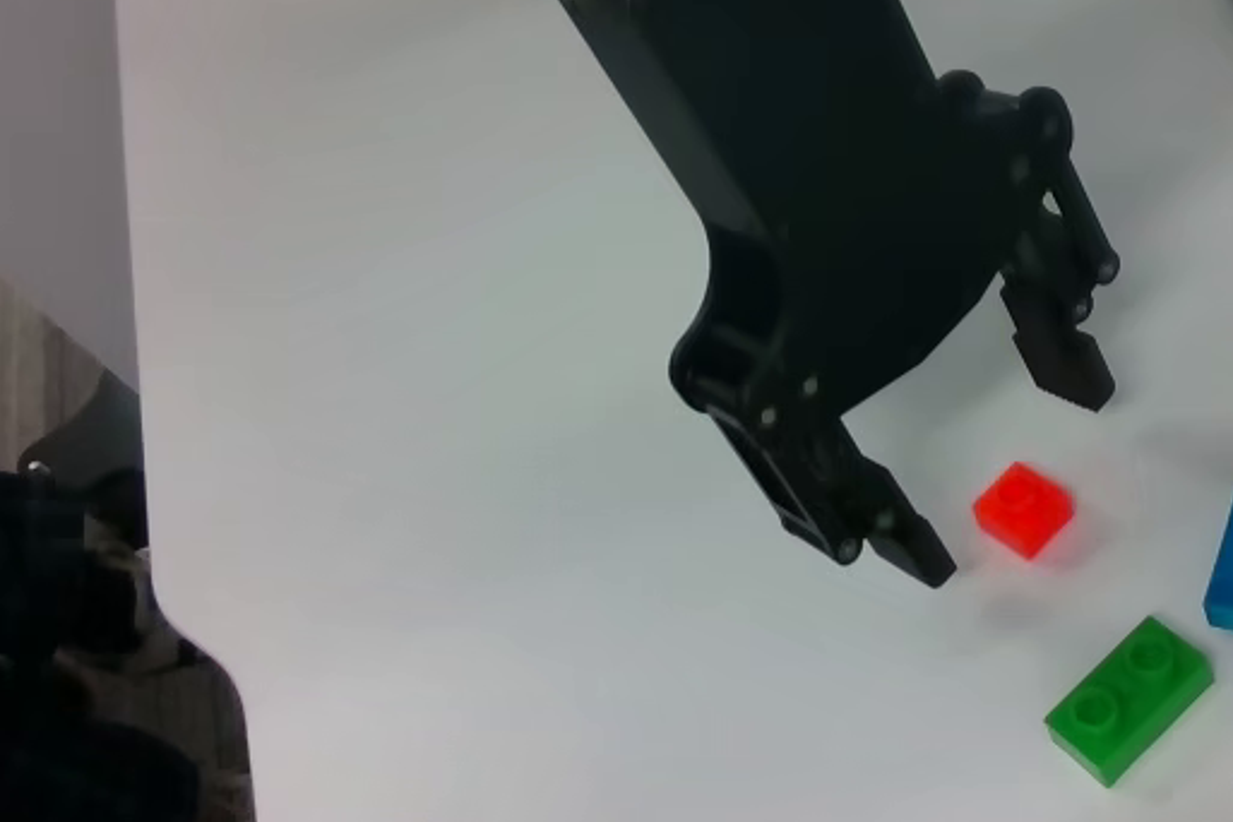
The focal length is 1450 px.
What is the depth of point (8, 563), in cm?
106.7
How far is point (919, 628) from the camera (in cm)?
32.4
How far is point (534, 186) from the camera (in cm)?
46.6
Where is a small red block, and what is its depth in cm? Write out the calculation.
Location: (1027, 508)
Opposite edges: (987, 485), (1059, 533)
Apparent size = √((1059 - 987)² + (533 - 485)²) = 87 px
True size ≈ 1.9 cm
Depth = focal length × true size / apparent size = 1450 × 1.9 / 87 = 31.7 cm
